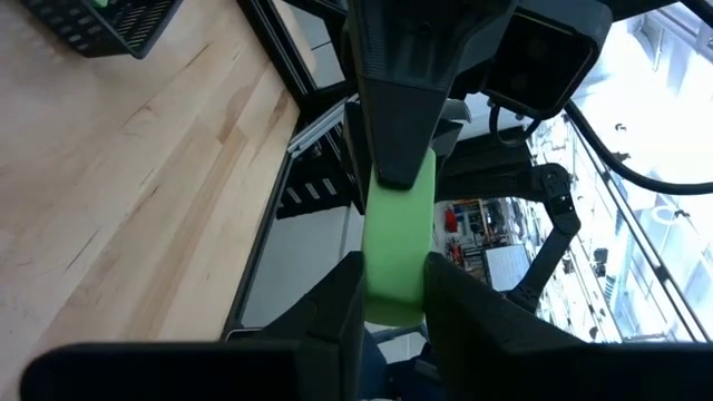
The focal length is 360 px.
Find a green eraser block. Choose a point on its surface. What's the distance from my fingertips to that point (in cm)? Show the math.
Where the fingertips would meet: at (393, 266), depth ≈ 11.0 cm
Green eraser block: at (397, 240), depth ≈ 10.8 cm
Forward = object depth - fingertip depth = 10.8 - 11.0 = -0.2 cm
Right of the fingertips ≈ 0.1 cm
Down from the fingertips ≈ -0.8 cm
Straight-line distance = sqrt(forward^2 + right^2 + down^2) = sqrt((-0.2)^2 + 0.1^2 + (-0.8)^2) = 0.8 cm
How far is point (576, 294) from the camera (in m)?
4.230
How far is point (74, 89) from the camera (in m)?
0.266
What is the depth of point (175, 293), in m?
0.312
